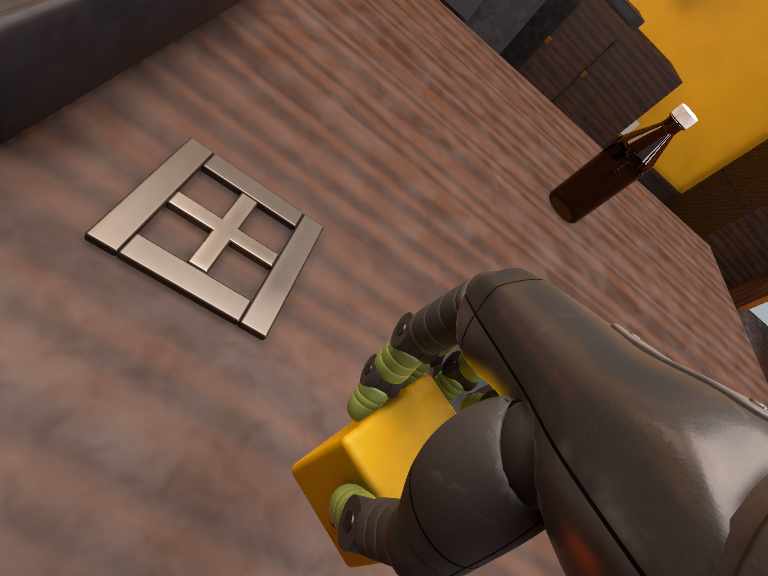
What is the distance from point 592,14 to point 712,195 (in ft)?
5.878

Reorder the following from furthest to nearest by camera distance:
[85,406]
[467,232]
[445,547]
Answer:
[467,232], [85,406], [445,547]

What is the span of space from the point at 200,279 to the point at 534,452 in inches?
11.26

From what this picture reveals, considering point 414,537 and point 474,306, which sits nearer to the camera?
point 414,537

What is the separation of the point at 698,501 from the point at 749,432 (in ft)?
0.051

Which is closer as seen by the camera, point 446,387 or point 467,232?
point 446,387

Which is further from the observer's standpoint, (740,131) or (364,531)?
(740,131)

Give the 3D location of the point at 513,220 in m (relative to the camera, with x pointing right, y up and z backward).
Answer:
(0.186, 0.097, -0.659)

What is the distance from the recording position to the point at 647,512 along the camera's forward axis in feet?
0.214

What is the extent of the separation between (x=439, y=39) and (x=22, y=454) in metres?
0.887

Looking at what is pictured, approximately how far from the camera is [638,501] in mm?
67

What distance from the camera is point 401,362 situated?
18.0 cm

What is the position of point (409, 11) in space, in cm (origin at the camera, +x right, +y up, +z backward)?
(4.7, 51.1, -84.8)

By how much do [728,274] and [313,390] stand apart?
4311 millimetres

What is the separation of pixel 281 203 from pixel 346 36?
380 mm

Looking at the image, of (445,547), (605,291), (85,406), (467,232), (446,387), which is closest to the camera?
(445,547)

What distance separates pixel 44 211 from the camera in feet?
0.964

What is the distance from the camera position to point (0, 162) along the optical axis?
29.4 centimetres

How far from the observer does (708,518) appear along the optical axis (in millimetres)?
61

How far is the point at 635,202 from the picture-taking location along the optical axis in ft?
3.446

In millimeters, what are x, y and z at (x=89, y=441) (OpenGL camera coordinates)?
(-158, -82, -246)

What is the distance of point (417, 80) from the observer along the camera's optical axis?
71.5 centimetres

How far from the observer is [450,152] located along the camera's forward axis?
655 millimetres
